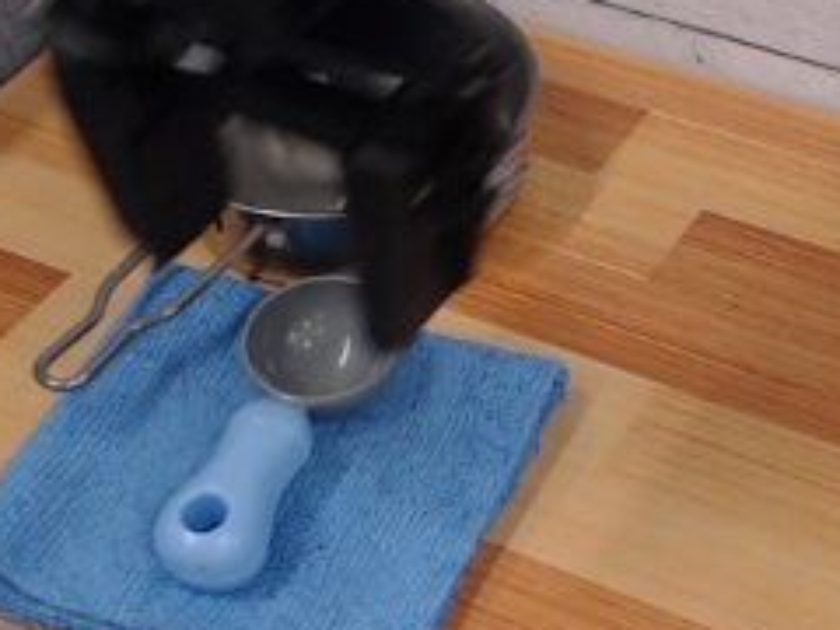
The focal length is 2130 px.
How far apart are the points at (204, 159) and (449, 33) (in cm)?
8.5
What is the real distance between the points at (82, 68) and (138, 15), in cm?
1.6
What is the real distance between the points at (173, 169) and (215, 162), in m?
0.013
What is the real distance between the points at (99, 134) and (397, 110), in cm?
6.8
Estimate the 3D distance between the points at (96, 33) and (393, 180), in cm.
6.8
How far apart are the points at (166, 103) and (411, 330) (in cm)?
6.8
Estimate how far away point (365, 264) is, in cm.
37.9
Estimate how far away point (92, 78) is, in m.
0.383
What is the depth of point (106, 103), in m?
0.386
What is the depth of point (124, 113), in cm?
39.1
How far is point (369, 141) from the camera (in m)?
0.359
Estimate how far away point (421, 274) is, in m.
0.377
